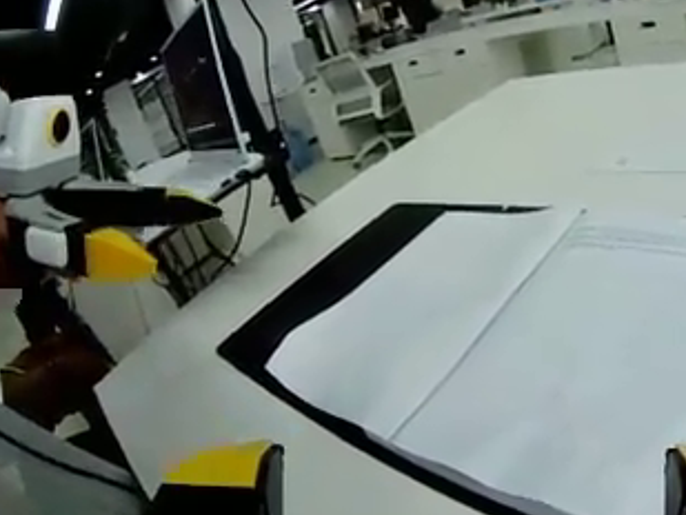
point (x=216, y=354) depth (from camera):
51 cm
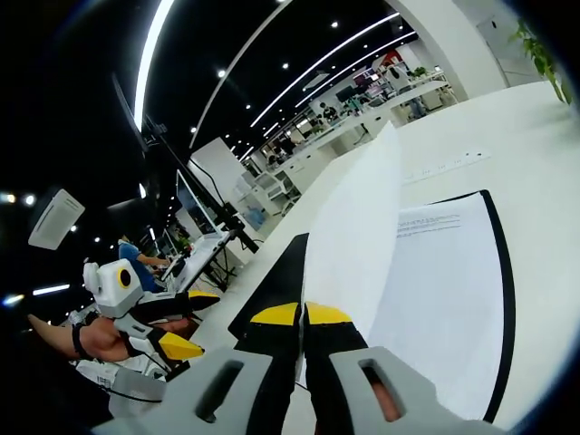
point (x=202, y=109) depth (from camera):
308 cm
